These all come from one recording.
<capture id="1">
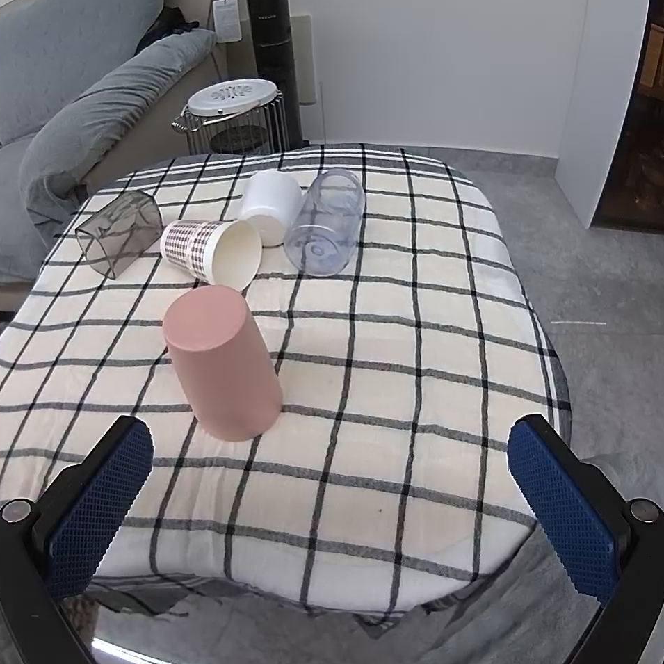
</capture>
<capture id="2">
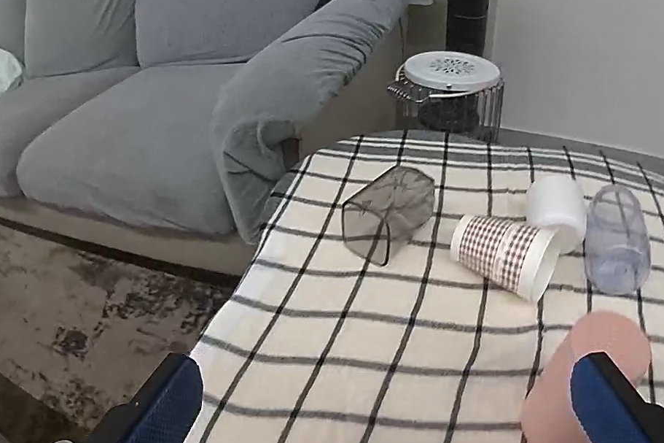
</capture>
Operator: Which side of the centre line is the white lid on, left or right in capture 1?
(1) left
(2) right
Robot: 1
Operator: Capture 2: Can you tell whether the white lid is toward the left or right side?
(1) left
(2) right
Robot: 2
